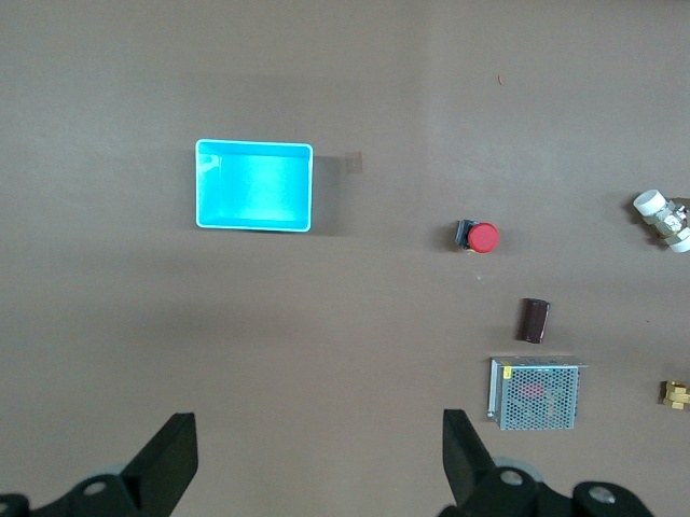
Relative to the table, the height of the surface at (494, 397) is 0.6 inches.
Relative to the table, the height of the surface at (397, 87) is 0.0 inches.
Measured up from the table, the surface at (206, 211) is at 2.0 inches.
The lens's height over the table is 23.4 inches.
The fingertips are 17.4 inches off the table.
